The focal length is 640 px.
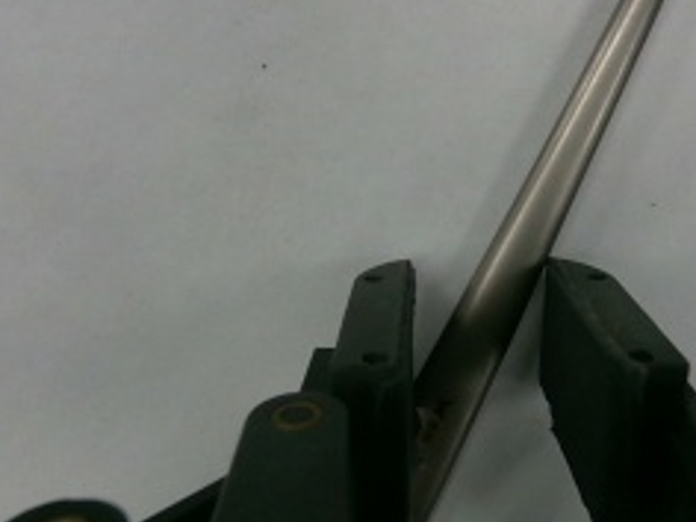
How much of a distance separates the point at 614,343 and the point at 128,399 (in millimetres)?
84

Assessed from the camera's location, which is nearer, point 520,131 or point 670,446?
point 670,446

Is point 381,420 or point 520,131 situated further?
point 520,131

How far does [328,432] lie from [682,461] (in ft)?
0.120

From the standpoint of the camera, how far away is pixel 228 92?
0.109 meters

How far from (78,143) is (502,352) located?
0.079 m

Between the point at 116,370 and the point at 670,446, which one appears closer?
the point at 670,446

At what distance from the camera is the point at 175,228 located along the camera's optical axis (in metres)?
0.112

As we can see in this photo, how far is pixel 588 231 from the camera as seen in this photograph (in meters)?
0.103

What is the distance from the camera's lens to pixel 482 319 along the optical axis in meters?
0.102

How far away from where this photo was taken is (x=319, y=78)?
0.349ft

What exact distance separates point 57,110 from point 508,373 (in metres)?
0.087

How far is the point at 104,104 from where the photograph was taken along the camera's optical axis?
0.111 metres

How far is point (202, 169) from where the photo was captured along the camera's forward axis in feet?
0.363

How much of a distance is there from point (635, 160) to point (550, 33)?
0.025 meters

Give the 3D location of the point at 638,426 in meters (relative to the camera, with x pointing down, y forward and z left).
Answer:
(0.018, 0.065, -0.031)

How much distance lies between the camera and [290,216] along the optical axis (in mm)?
109

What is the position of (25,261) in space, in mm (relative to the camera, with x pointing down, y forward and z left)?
(0, 116, 54)

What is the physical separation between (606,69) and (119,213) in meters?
0.084

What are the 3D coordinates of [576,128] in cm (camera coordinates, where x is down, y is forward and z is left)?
(-2.2, 10.1, -3.7)

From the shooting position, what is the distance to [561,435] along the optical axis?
0.085 meters
